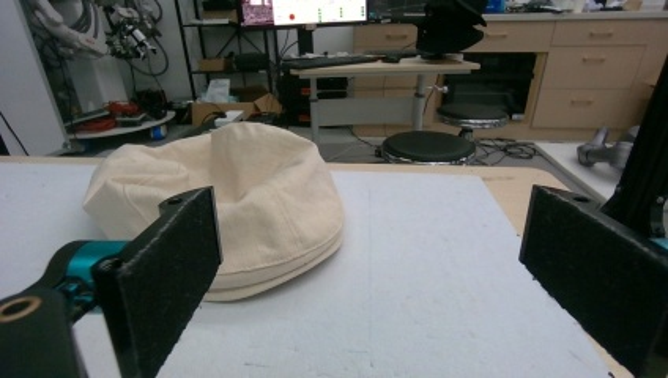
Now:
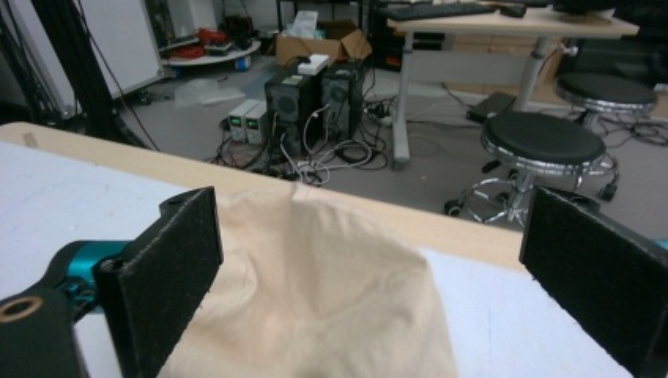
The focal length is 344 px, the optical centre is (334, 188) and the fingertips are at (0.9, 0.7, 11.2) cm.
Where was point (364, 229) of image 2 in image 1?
[267, 130]
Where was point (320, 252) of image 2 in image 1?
[237, 155]
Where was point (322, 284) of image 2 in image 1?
[240, 176]
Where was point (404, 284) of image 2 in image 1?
[301, 161]
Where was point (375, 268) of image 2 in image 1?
[278, 157]
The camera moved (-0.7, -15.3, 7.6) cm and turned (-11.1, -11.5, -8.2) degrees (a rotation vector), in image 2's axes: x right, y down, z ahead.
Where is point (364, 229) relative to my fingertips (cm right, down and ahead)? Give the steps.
Same point in image 1: (267, 130)
Lens distortion: small
Without the rotation = (267, 130) rotated by (11.1, 11.5, 8.2) degrees = (349, 55)
Disparity in y = 55 − 229 = -174 px
Pixels from centre = 55 − 188 = -133 px
Depth = (focal length × move down − pixels from centre × move ahead) ÷ disparity = (344 × (-15.3) − (-133) × 7.6) ÷ (-174) = (-5263.2 − (-1010.8)) ÷ (-174) = -4252.4 ÷ (-174) = 24.4 cm
Right of the camera = (x − centre x) × depth ÷ focal length = (364 − 334) × 24.4 ÷ 344 = 2.1 cm
Down from the camera = (y − centre y) × depth ÷ focal length = (229 − 188) × 24.4 ÷ 344 = 2.9 cm
Offset = (right, down, depth) − fingertips = (2.1, 2.9, 24.4) − (0.9, 0.7, 11.2) = (1.2, 2.2, 13.2) cm
Is that point where the fingertips would close? no
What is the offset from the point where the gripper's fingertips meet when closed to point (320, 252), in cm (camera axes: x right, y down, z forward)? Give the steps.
Same point in image 1: (237, 155)
Lens distortion: small
Without the rotation = (237, 155) rotated by (11.1, 11.5, 8.2) degrees = (316, 79)
Disparity in y = 79 − 252 = -173 px
Pixels from centre = 79 − 188 = -109 px
Depth = (focal length × move down − pixels from centre × move ahead) ÷ disparity = (344 × (-15.3) − (-109) × 7.6) ÷ (-173) = (-5263.2 − (-828.4)) ÷ (-173) = -4434.8 ÷ (-173) = 25.6 cm
Right of the camera = (x − centre x) × depth ÷ focal length = (320 − 334) × 25.6 ÷ 344 = -1.0 cm
Down from the camera = (y − centre y) × depth ÷ focal length = (252 − 188) × 25.6 ÷ 344 = 4.8 cm
Offset = (right, down, depth) − fingertips = (-1.0, 4.8, 25.6) − (0.9, 0.7, 11.2) = (-1.9, 4.1, 14.4) cm
Is that point where the fingertips would close? no
